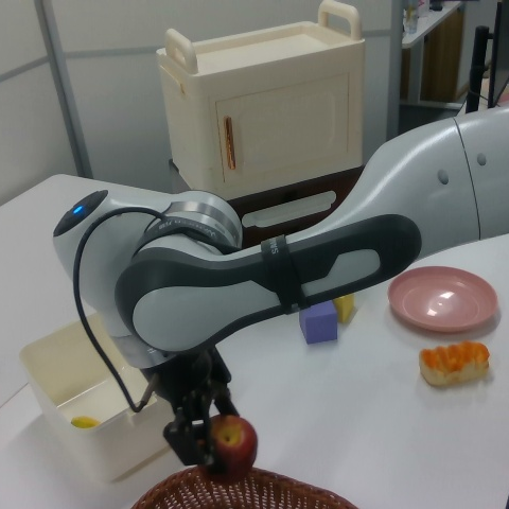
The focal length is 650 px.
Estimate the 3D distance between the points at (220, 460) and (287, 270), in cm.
32.6
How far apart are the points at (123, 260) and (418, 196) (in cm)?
27.9
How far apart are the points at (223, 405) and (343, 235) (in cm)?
37.6
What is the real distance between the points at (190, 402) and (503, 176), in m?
0.402
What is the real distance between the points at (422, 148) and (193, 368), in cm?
33.3
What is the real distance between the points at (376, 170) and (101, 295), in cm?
28.7
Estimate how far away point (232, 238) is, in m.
0.607
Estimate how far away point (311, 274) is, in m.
0.519
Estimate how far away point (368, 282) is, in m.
0.531
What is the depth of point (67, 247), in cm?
61.0
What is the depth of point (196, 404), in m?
0.726
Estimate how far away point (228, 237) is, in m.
0.598
